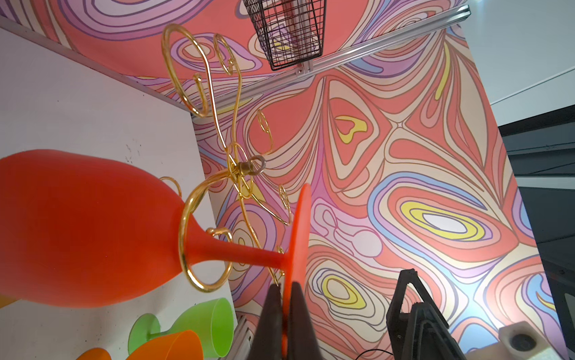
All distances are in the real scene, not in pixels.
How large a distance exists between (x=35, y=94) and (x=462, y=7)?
1076 millimetres

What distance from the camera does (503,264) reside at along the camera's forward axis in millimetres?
708

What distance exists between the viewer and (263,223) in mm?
820

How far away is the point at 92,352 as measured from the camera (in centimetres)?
33.8

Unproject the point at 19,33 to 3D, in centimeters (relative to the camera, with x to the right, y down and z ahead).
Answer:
(-44.0, -22.5, 34.0)

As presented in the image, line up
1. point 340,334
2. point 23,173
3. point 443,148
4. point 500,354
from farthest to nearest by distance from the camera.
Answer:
point 340,334, point 443,148, point 500,354, point 23,173

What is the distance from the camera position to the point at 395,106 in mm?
750

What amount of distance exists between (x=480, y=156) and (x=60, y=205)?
922mm

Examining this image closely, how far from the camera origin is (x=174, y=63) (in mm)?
576

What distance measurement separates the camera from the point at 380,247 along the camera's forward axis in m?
0.761

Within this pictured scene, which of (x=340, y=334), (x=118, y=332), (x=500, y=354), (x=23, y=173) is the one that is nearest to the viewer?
(x=23, y=173)

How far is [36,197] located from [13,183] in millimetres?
13

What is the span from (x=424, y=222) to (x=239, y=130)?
2.255 feet

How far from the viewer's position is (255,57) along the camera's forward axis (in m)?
0.671

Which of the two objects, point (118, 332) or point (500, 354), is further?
point (118, 332)

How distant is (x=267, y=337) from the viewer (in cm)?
6.7

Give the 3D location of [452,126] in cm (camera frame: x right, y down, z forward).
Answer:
(51.1, -15.8, 72.3)

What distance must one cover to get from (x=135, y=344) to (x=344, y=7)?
2.724 ft

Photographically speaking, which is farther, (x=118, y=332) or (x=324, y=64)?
(x=324, y=64)

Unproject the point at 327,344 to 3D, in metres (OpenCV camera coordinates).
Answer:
(0.132, 0.517, 0.794)

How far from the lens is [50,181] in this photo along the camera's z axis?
0.099 m

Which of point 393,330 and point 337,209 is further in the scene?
point 337,209

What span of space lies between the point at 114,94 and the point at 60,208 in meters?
0.529
